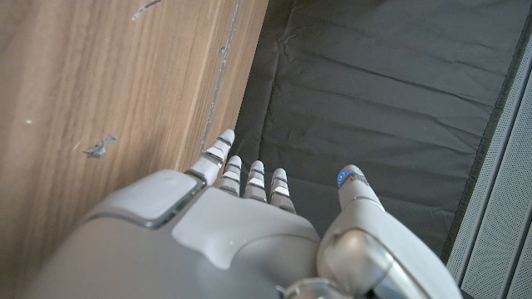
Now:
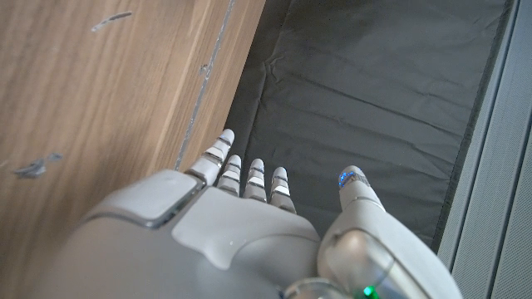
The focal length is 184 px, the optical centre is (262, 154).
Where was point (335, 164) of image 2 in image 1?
[352, 142]
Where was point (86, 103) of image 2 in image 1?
[130, 89]
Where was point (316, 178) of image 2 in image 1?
[332, 157]
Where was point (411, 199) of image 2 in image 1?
[433, 175]
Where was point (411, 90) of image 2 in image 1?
[435, 59]
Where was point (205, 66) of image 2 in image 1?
[223, 49]
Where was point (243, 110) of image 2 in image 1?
[258, 92]
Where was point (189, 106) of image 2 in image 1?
[209, 90]
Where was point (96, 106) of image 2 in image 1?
[138, 92]
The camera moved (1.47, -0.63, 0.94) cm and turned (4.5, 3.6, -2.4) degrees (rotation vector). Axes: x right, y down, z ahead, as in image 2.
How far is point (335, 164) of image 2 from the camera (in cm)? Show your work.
In image 1: (352, 142)
Lens distortion: small
Corrected for the turn = (352, 142) rotated by (-4.5, -3.6, 2.4) degrees = (338, 160)
Shift in y = 160 − 164 = -4 px, too small to triangulate
Depth by eye ≈ 60.4 cm
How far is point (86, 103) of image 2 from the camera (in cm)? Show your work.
In image 1: (130, 89)
Lens distortion: small, but non-square pixels can throw off triangulation
Depth by eye ≈ 12.5 cm
